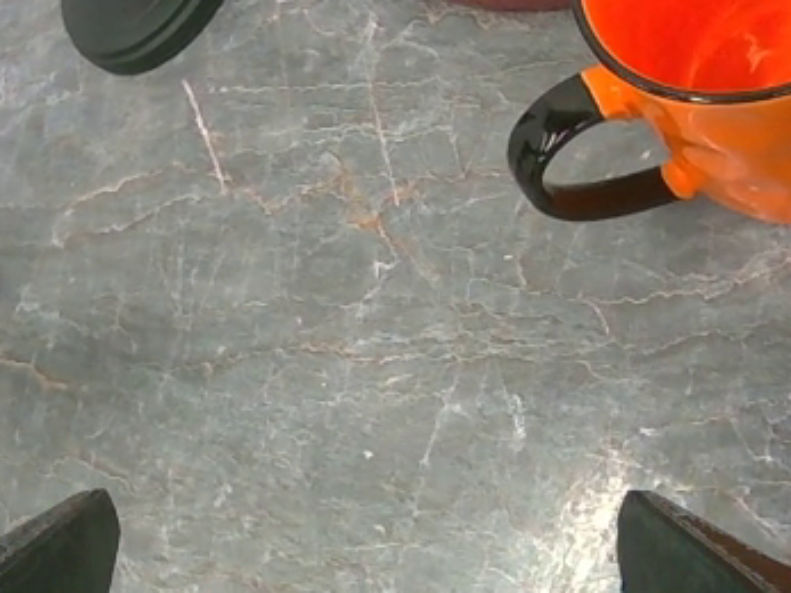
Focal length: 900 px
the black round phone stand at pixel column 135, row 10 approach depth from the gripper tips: 12.5 inches
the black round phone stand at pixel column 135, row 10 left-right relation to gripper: Left
